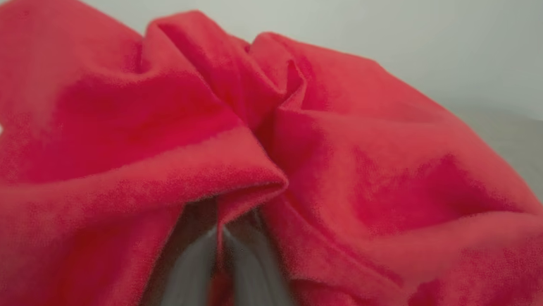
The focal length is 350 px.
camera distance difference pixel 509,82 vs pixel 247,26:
19.6cm
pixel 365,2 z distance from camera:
40.9cm
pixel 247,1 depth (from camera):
36.8cm
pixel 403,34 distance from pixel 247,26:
20.4cm
